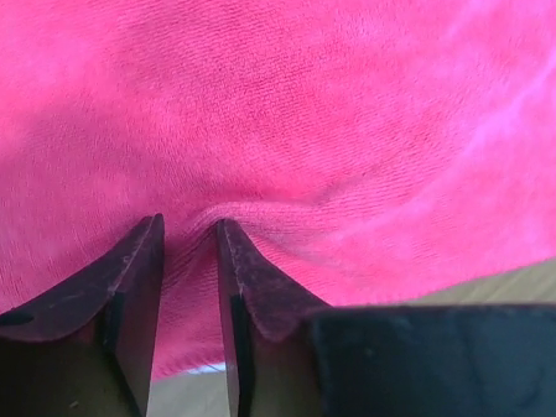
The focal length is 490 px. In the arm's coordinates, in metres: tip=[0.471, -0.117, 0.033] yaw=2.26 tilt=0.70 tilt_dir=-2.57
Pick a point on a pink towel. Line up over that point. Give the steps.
Pink towel: at (346, 61)
Where the gripper would land: (186, 216)
Gap right in the image: about 0.051 m
Gap up in the image: about 0.050 m
Image right, in the arm's axes = (cos(yaw), sin(yaw)) = (cos(2.26), sin(2.26)) = (-0.636, 0.772)
Image up, in the arm's axes = (-sin(yaw), cos(yaw)) = (-0.772, -0.636)
Move = gap right * image right + gap up * image up = 0.051 * (-0.636, 0.772) + 0.050 * (-0.772, -0.636) = (-0.071, 0.008) m
New position = tip + move = (0.471, -0.117) + (-0.071, 0.008) = (0.400, -0.109) m
Distance to move = sqrt((-0.071)^2 + 0.008^2) = 0.071 m
Lined up already (within 0.02 m)? 0.071 >= 0.02, so no
